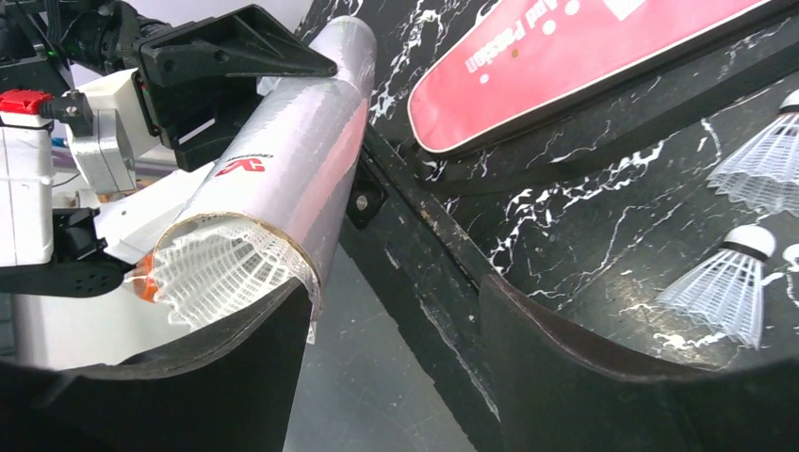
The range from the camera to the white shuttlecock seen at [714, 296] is 26 cm.
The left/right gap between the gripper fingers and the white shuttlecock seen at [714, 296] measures 21 cm right.
